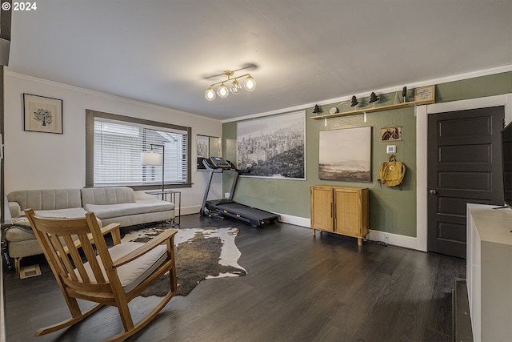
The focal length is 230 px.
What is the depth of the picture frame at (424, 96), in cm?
338.2
